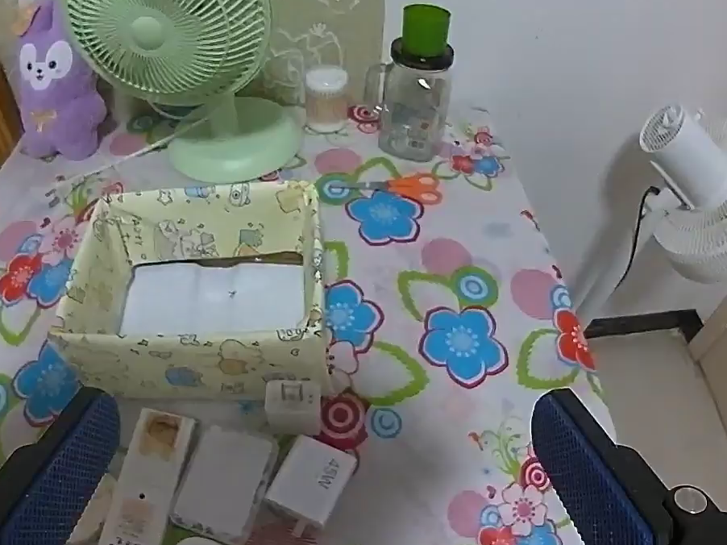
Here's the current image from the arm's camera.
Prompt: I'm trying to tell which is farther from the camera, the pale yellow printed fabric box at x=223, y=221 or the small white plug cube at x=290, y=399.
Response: pale yellow printed fabric box

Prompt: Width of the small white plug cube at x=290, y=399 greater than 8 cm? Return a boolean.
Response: false

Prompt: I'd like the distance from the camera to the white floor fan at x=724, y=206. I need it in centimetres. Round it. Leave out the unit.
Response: 57

